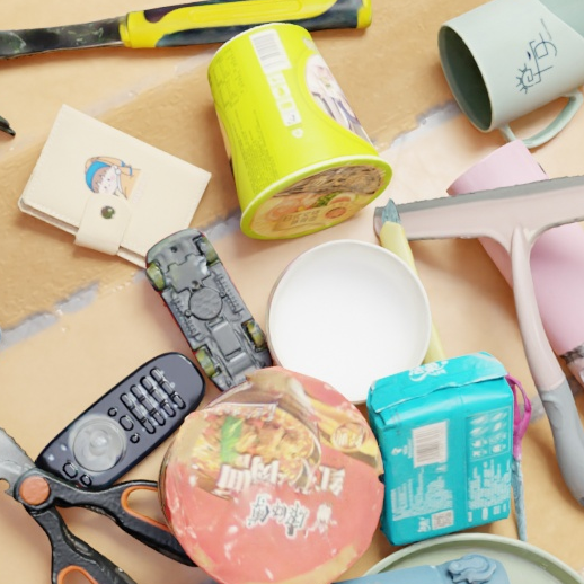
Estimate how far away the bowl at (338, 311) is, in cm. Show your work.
Opposite edges: (265, 325), (432, 325)
Actual span parallel to the image plane ~ 11.7 cm
Span in the image = 432 - 265 = 167 px
Focal length ~ 1030 px
Depth = focal length * actual span / span in the image = 1030 * 11.7 / 167 = 72.2 cm
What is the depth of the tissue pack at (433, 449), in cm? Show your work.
Opposite edges: (447, 358), (447, 534)
Actual span parallel to the image plane ~ 11.8 cm
Span in the image = 534 - 358 = 176 px
Depth = focal length * actual span / span in the image = 1030 * 11.8 / 176 = 69.1 cm
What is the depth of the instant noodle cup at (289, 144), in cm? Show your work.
Opposite edges: (276, 23), (323, 230)
Actual span parallel to the image plane ~ 14.9 cm
Span in the image = sqrt((323 - 276)**2 + (230 - 23)**2) = 212 px
Depth = focal length * actual span / span in the image = 1030 * 14.9 / 212 = 72.4 cm
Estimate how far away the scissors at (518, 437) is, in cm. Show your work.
Opposite edges: (515, 378), (524, 541)
Actual span parallel to the image plane ~ 11.4 cm
Span in the image = sqrt((524 - 515)**2 + (541 - 378)**2) = 163 px
Depth = focal length * actual span / span in the image = 1030 * 11.4 / 163 = 72.0 cm
